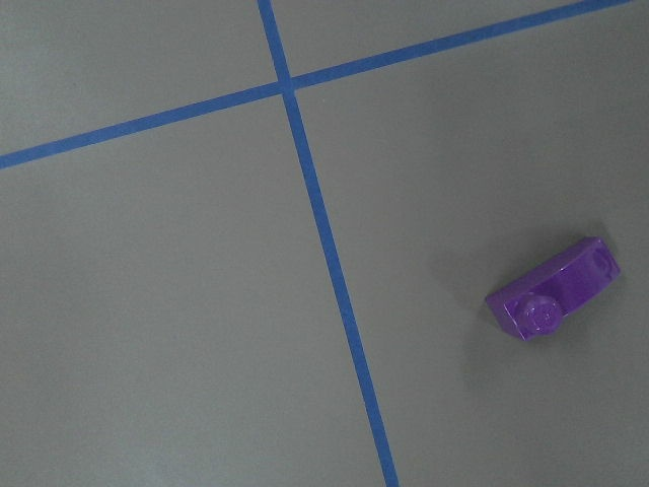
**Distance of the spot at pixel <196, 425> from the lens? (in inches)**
14.6 in

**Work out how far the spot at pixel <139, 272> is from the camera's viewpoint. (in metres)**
0.370 m

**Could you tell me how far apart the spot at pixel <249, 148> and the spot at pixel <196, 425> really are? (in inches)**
8.7 in

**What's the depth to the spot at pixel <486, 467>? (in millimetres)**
372 mm

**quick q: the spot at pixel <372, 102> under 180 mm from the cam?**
no

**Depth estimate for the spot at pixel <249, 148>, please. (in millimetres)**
369 mm

